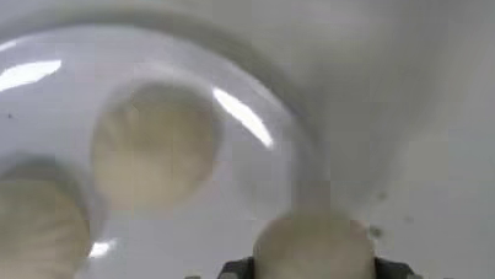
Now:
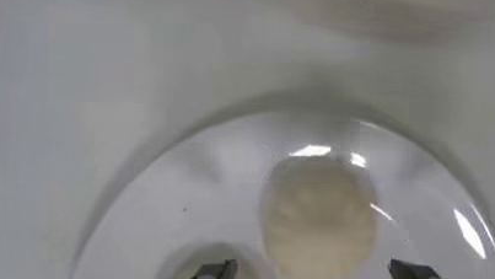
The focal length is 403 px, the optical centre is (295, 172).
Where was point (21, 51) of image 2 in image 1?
out of view
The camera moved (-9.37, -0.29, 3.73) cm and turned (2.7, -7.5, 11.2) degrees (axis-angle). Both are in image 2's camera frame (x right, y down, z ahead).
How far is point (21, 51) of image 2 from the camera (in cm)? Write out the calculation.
Match in image 1: out of view, so can't triangulate
Depth by eye: about 28.6 cm
